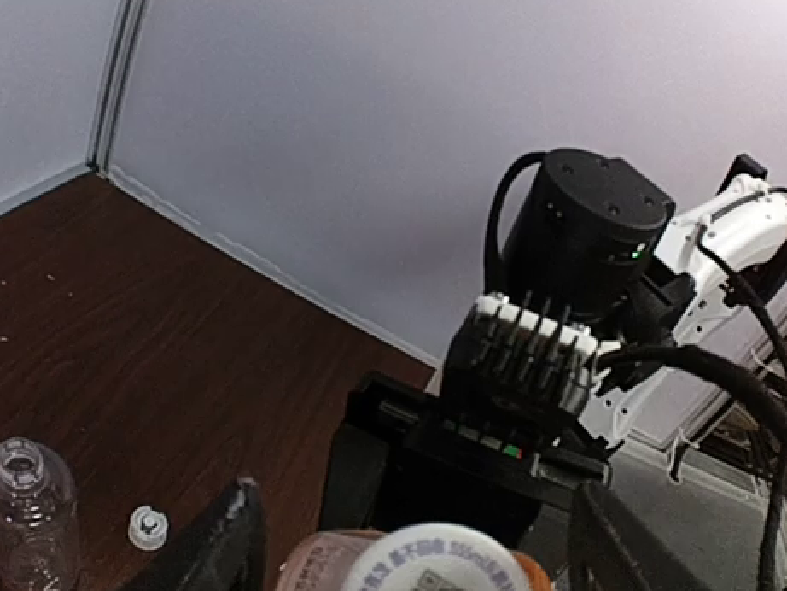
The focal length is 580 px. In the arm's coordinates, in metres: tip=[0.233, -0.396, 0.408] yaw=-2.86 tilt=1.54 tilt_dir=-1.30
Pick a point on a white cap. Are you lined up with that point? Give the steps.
White cap: at (437, 574)
Spot straight below the gripper: below the image
Offset right in the image ≈ -0.003 m
Offset up in the image ≈ -0.020 m (measured parallel to the ground, though from here the point appears above the landing spot)
Image right, in the arm's axes = (cos(yaw), sin(yaw)) = (cos(-2.86), sin(-2.86)) = (-0.961, -0.278)
Image up, in the arm's axes = (-sin(yaw), cos(yaw)) = (0.278, -0.961)
Move = offset right · image right + offset up · image up = -0.003 · (-0.961, -0.278) + (-0.020) · (0.278, -0.961) = (-0.003, 0.020) m
New position = tip + move = (0.233, -0.396) + (-0.003, 0.020) = (0.230, -0.376) m
Length of the move = √((-0.003)² + 0.020²) = 0.02022 m
Lined up (within 0.02 m)? 0.02022 ≥ 0.02, so no
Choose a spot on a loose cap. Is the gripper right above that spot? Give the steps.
Loose cap: at (149, 526)
Spot straight below the gripper: below the image
Offset right in the image ≈ -0.077 m
Offset up in the image ≈ 0.174 m
Image right, in the arm's axes = (cos(yaw), sin(yaw)) = (cos(-2.86), sin(-2.86)) = (-0.961, -0.278)
Image up, in the arm's axes = (-sin(yaw), cos(yaw)) = (0.278, -0.961)
Move = offset right · image right + offset up · image up = -0.077 · (-0.961, -0.278) + 0.174 · (0.278, -0.961) = (0.122, -0.146) m
New position = tip + move = (0.233, -0.396) + (0.122, -0.146) = (0.355, -0.542) m
Length of the move = √(0.122² + (-0.146)²) = 0.190 m
Lined up (within 0.02 m)? 0.190 ≥ 0.02, so no
